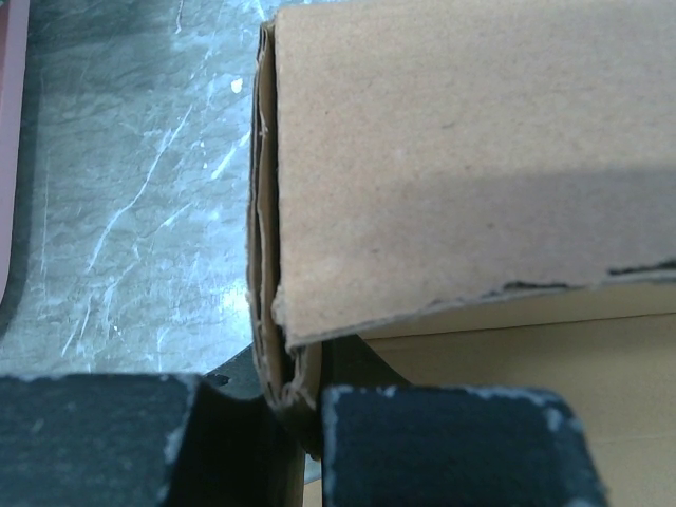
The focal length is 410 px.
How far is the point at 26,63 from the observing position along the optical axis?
310 mm

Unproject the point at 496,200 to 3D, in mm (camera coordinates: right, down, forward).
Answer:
(27, -9, 70)

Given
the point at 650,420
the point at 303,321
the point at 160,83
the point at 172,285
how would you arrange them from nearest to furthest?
1. the point at 303,321
2. the point at 650,420
3. the point at 172,285
4. the point at 160,83

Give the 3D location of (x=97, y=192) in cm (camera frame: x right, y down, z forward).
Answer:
(-16.5, -4.4, 28.3)

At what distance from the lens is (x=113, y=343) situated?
261 mm

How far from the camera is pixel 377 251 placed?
0.069 m

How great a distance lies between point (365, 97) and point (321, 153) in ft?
0.049

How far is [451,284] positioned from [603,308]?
0.187 meters

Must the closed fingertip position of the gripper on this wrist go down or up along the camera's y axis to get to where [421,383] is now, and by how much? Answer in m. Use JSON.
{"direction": "down", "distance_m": 0.051}

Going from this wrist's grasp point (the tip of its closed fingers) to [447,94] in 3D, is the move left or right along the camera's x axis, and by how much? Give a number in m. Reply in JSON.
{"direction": "right", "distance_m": 0.027}

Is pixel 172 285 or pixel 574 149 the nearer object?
pixel 574 149

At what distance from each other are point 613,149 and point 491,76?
25 mm

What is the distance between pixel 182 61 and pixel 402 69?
0.268 m

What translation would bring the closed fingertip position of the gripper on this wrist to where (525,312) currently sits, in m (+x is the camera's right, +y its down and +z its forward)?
(0.102, 0.011, 0.059)

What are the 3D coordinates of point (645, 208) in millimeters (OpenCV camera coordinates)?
(51, -8, 67)

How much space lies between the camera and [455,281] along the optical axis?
6.6 cm

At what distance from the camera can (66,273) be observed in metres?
0.274

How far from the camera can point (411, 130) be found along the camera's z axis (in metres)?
0.076

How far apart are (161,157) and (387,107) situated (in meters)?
0.245

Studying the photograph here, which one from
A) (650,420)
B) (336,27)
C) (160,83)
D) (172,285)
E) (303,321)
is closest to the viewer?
(303,321)

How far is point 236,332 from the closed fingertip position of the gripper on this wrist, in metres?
0.122

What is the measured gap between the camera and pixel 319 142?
0.254ft

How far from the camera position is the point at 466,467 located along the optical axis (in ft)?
0.097

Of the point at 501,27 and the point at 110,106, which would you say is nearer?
the point at 501,27

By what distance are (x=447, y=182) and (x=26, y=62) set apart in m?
0.373

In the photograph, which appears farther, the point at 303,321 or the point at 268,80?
the point at 268,80

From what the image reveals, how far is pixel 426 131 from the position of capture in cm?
7.6
